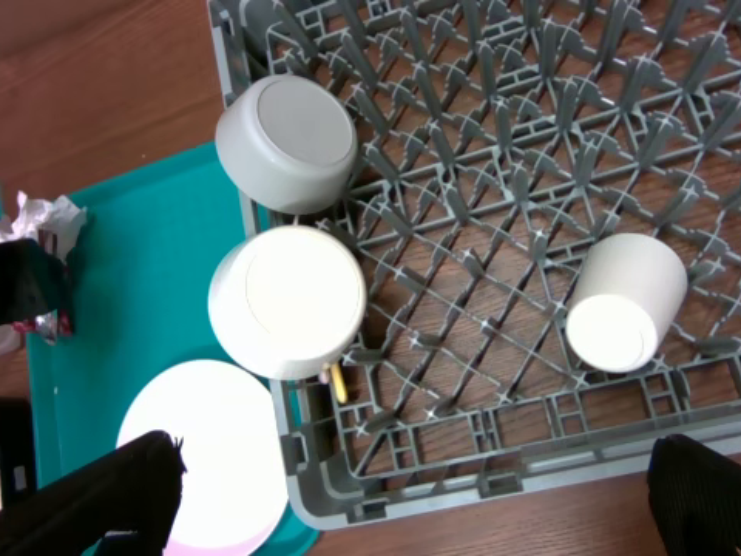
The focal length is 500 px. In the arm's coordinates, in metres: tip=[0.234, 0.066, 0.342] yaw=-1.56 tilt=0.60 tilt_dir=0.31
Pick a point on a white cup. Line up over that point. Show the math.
White cup: at (627, 301)
Spot straight below the gripper: (495, 372)
Gap right in the image ~ 0.086 m
Gap up in the image ~ 0.049 m
Image right, in the arm's axes = (cos(yaw), sin(yaw)) = (cos(-1.56), sin(-1.56)) = (0.011, -1.000)
Image up, in the arm's axes = (-sin(yaw), cos(yaw)) = (1.000, 0.011)
Move = gap right * image right + gap up * image up = 0.086 * (0.011, -1.000) + 0.049 * (1.000, 0.011) = (0.050, -0.085) m
Target = tip + move = (0.234, 0.066) + (0.050, -0.085) = (0.284, -0.019) m
Length of the move = sqrt(0.050**2 + (-0.085)**2) = 0.099 m
Already lined up (within 0.02 m)? 0.099 >= 0.02, so no
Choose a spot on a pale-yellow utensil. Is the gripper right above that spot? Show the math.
Pale-yellow utensil: at (337, 380)
Spot straight below the gripper: (495, 372)
Gap right in the image ~ -0.135 m
Gap up in the image ~ -0.008 m
Image right, in the arm's axes = (cos(yaw), sin(yaw)) = (cos(-1.56), sin(-1.56)) = (0.011, -1.000)
Image up, in the arm's axes = (-sin(yaw), cos(yaw)) = (1.000, 0.011)
Move = gap right * image right + gap up * image up = -0.135 * (0.011, -1.000) + (-0.008) * (1.000, 0.011) = (-0.009, 0.135) m
Target = tip + move = (0.234, 0.066) + (-0.009, 0.135) = (0.225, 0.201) m
Length of the move = sqrt((-0.009)**2 + 0.135**2) = 0.135 m
Lined up (within 0.02 m)? 0.135 >= 0.02, so no
